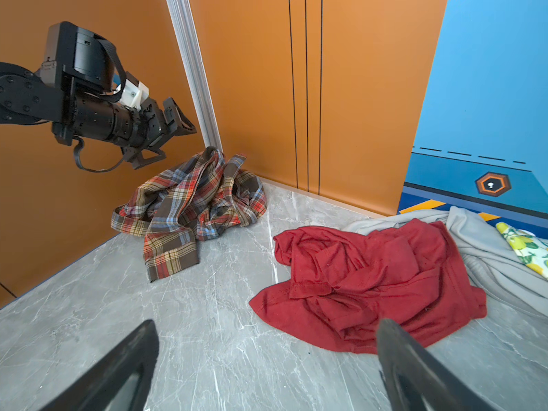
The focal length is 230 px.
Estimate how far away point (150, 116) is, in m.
0.388
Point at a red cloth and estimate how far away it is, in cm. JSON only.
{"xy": [394, 273], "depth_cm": 34.1}
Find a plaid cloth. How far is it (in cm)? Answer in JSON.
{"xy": [202, 197], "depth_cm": 52.3}
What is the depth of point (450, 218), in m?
0.425
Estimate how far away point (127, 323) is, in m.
0.405
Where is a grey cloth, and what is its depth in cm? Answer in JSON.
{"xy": [511, 283], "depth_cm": 33.6}
